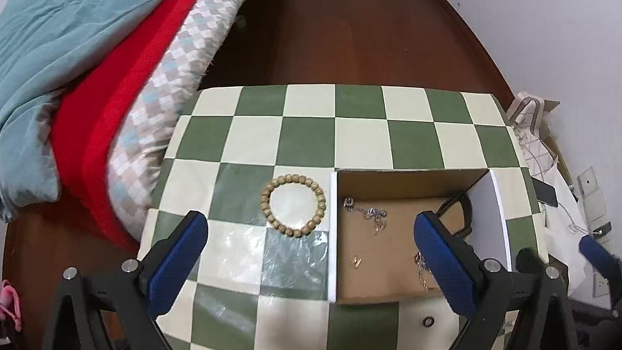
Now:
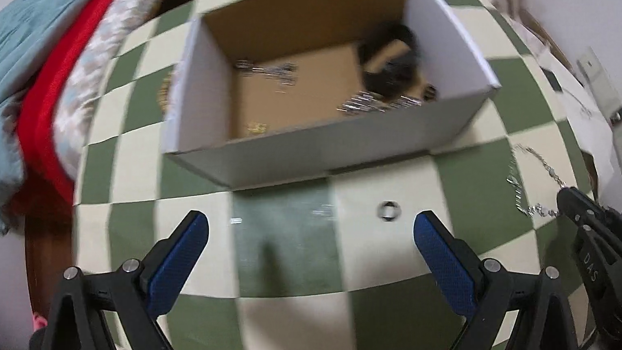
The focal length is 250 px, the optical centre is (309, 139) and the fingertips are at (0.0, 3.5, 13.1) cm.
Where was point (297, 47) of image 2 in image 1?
[389, 196]
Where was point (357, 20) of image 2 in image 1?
[439, 189]
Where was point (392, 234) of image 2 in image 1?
[427, 334]
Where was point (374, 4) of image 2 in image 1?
[455, 182]
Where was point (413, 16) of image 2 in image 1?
[475, 192]
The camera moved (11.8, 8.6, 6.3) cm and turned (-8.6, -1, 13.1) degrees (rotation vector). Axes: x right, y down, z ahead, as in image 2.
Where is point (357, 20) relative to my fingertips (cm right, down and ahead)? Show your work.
Match in image 1: (439, 189)
Lens distortion: too large to triangulate
Estimated depth ≈ 19.5 cm
Right of the camera ≈ 4.1 cm
Down from the camera ≈ -10.2 cm
From the fingertips = (right, down, depth) - fingertips = (4.1, -10.2, 19.5) - (0.0, 3.5, 13.1) = (4.1, -13.7, 6.4) cm
Between the fingers? no
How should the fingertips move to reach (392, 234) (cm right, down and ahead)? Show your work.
Match in image 1: (427, 334)
Lens distortion: too large to triangulate
Estimated depth ≈ 14.7 cm
Right of the camera ≈ 5.3 cm
Down from the camera ≈ 6.2 cm
From the fingertips = (right, down, depth) - fingertips = (5.3, 6.2, 14.7) - (0.0, 3.5, 13.1) = (5.3, 2.7, 1.6) cm
Between the fingers? no
